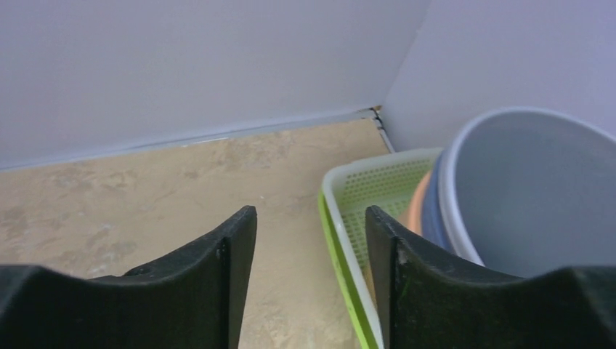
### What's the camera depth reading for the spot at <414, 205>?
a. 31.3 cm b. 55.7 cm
a

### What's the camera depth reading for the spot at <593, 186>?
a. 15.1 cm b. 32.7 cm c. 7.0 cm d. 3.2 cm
b

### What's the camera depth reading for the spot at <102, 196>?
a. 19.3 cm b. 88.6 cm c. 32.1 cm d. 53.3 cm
d

